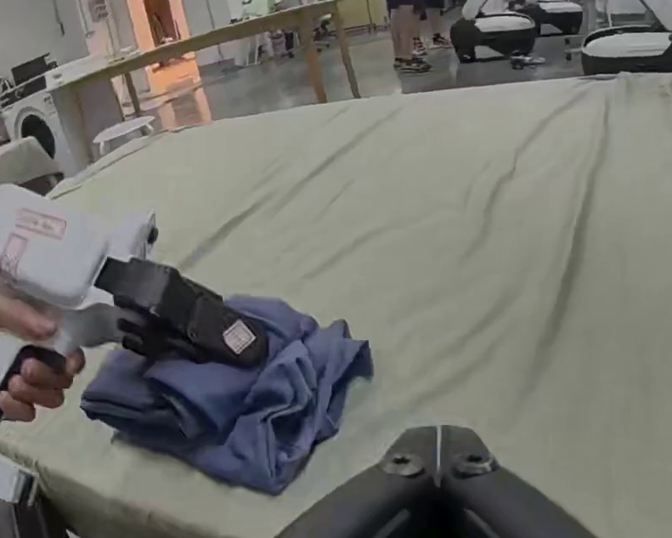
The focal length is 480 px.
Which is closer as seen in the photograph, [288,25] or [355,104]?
[355,104]

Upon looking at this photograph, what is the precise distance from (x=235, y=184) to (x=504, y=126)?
0.501 m

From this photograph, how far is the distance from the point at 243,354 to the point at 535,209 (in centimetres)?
38.2

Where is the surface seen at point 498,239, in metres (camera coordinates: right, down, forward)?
(0.175, -0.031, 0.499)

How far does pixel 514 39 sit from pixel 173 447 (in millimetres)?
3906

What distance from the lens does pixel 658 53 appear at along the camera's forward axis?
6.140 ft

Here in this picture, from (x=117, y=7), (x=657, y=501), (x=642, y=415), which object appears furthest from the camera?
(x=117, y=7)

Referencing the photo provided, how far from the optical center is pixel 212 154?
1120mm

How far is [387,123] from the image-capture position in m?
0.992

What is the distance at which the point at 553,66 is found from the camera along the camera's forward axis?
3055 mm

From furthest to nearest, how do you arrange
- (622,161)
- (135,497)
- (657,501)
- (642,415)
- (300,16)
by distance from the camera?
(300,16)
(622,161)
(135,497)
(642,415)
(657,501)

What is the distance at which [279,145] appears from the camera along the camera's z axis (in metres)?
1.034

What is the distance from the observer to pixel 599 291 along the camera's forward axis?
38.6 centimetres

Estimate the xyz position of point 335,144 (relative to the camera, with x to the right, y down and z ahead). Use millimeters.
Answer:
(-6, -242, 929)

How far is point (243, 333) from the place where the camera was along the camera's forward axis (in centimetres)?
34.0

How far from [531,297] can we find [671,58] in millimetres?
2357

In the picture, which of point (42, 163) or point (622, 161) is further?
point (42, 163)

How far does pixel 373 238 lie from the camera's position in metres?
0.571

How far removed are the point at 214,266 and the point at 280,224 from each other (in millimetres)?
111

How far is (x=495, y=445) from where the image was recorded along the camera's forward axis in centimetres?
29.6

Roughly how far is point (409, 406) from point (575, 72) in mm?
3251

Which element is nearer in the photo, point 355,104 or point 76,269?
point 76,269

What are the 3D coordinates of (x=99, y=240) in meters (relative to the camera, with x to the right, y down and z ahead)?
(-0.163, -0.016, 0.310)
